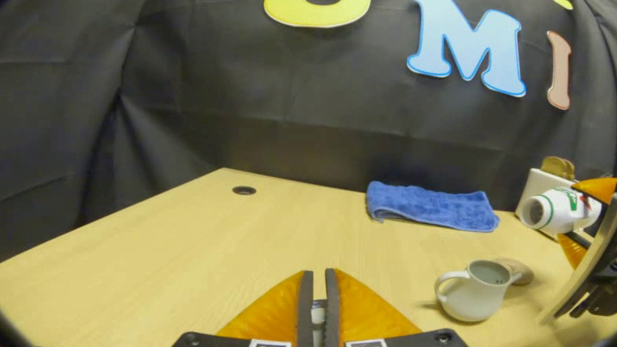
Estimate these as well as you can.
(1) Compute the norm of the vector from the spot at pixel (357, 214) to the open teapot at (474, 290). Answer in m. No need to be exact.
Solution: 0.35 m.
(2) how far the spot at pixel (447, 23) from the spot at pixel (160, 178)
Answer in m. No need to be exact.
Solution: 1.05 m.
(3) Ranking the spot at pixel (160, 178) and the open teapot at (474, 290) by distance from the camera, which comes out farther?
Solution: The spot at pixel (160, 178).
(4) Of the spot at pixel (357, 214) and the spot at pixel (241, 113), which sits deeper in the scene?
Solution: The spot at pixel (241, 113).
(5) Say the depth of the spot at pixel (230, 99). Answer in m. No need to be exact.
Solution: 0.65 m.
